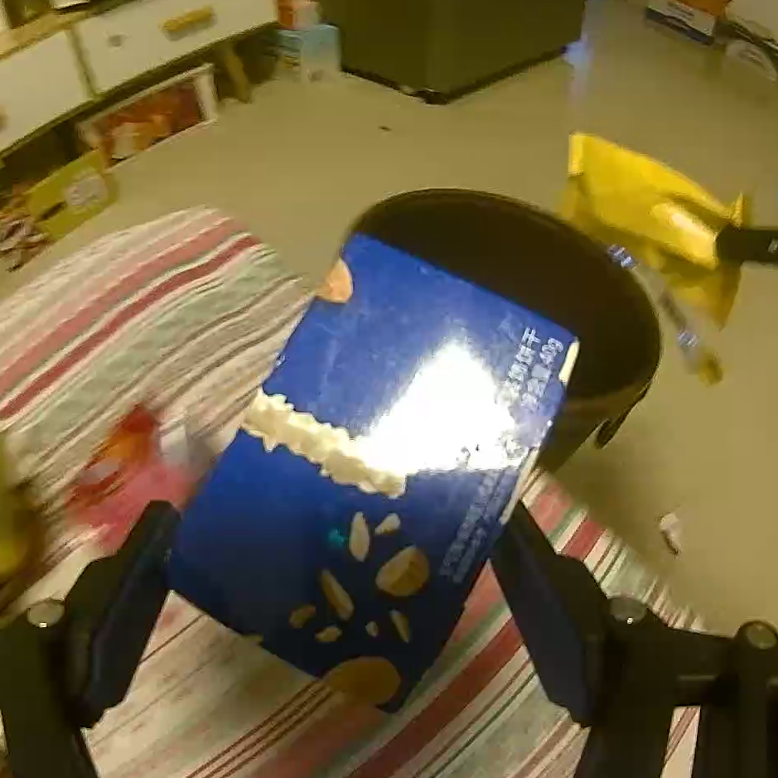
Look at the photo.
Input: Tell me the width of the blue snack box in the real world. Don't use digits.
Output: six centimetres
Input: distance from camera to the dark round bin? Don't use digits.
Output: forty-five centimetres
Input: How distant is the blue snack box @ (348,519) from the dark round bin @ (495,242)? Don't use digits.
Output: forty-one centimetres
